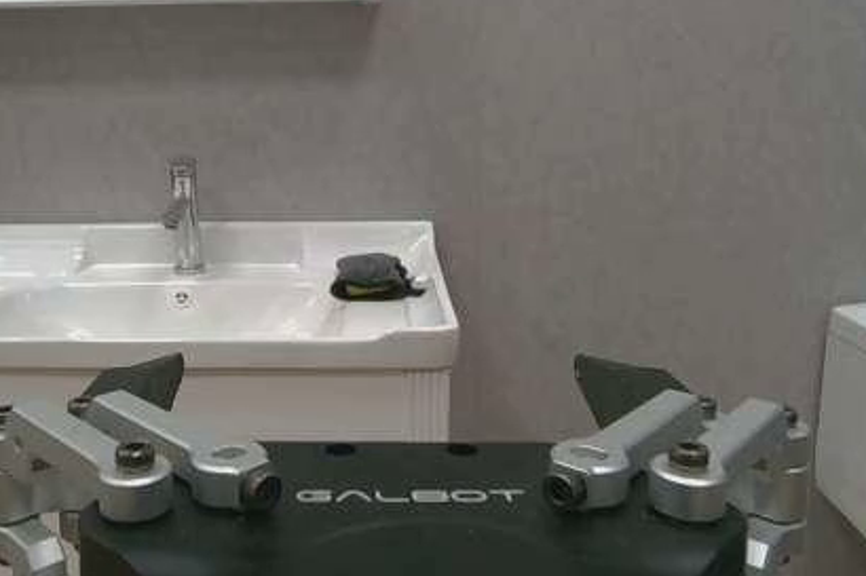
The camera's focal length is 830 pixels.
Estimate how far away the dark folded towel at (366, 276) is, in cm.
120.9
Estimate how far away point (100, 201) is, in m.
1.408
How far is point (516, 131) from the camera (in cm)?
135.8
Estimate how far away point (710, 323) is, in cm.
139.1
